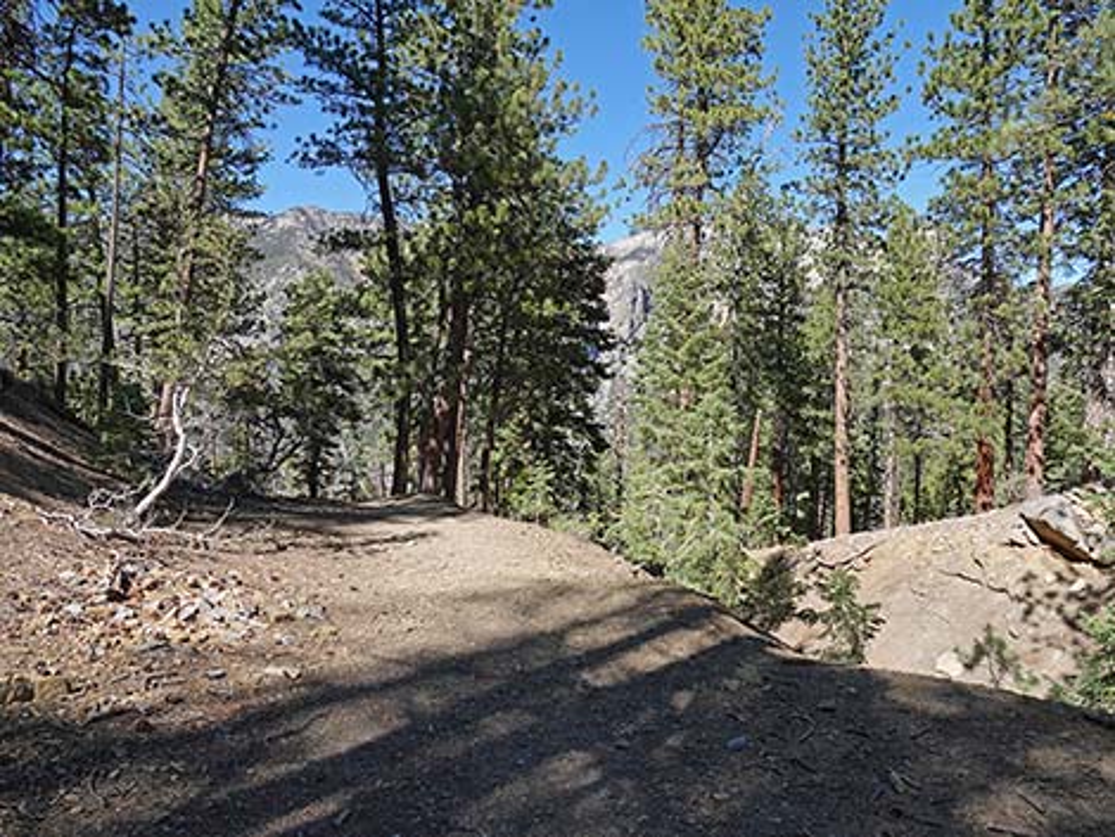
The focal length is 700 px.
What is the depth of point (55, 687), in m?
3.774
